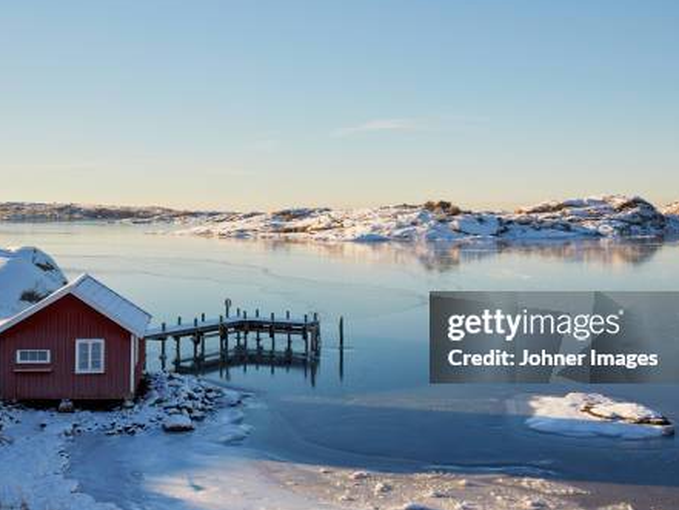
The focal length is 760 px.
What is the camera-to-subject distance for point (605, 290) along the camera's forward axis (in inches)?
2469

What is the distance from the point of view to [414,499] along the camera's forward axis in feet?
65.4

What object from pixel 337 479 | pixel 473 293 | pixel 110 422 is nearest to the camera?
pixel 337 479

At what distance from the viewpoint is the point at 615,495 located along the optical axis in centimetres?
2055

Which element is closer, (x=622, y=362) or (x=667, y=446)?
(x=667, y=446)

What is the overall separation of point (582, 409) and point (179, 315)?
3126 cm

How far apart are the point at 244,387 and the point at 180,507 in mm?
16391

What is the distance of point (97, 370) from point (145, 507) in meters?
9.53

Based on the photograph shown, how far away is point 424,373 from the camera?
35.7 m

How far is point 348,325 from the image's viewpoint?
48.7 meters

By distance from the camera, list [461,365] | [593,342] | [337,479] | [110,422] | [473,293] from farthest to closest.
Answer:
[473,293] > [593,342] > [461,365] > [110,422] > [337,479]

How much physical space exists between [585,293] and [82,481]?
48.4 m

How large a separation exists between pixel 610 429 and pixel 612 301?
3263 cm

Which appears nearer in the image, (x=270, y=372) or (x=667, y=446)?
(x=667, y=446)

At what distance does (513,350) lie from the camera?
42.5m

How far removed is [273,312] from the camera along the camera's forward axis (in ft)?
172

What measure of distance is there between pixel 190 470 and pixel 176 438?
3.47 metres

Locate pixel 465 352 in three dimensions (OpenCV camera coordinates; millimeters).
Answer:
(6948, 5338, 41814)

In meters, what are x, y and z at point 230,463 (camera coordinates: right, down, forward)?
(-3.28, 6.23, 22.94)

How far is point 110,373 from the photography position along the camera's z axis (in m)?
27.4

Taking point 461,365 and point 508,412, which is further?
point 461,365

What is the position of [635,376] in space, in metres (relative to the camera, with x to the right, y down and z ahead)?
(13.68, 5.63, 35.15)

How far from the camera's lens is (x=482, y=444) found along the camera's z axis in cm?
2494
